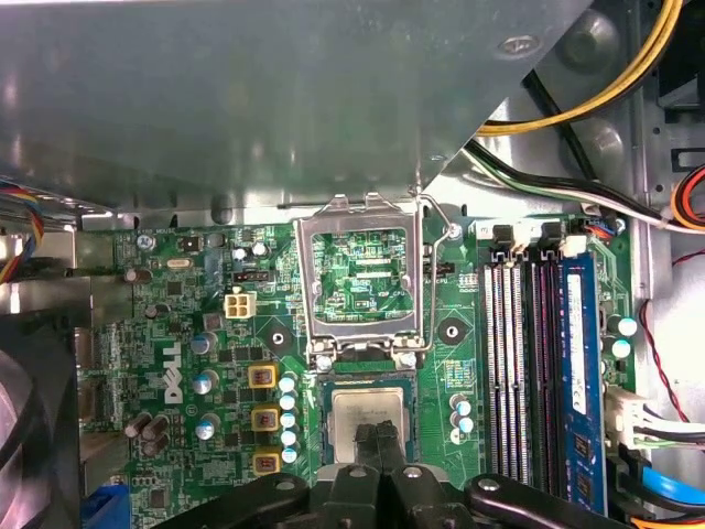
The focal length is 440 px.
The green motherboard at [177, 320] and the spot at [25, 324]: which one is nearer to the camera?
That would be the spot at [25, 324].
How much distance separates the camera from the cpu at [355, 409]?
18.2 cm.
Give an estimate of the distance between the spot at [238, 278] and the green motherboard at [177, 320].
Close to 3.5 cm.
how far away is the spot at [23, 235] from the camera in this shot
Roughly 16.1 cm from the viewpoint.
